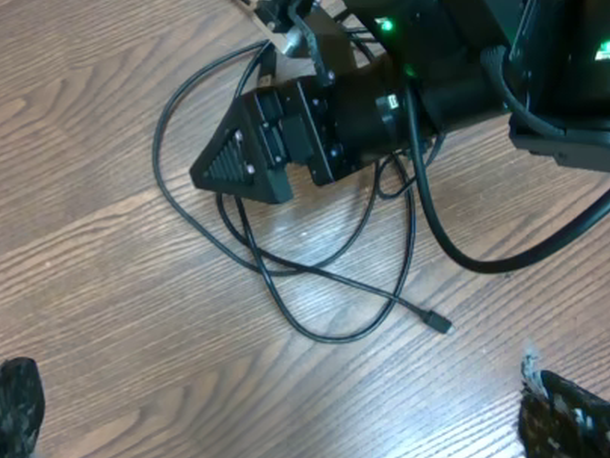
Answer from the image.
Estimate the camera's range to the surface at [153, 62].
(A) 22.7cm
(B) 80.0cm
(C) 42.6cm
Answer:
(C)
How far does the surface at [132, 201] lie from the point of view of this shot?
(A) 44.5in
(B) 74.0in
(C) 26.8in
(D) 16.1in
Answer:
(D)
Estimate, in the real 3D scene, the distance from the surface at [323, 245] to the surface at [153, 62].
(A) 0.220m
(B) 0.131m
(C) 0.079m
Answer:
(A)
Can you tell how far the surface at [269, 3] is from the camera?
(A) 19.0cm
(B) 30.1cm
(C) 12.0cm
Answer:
(B)
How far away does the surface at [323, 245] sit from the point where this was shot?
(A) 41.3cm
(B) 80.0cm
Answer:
(A)
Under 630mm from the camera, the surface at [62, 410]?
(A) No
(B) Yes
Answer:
(B)
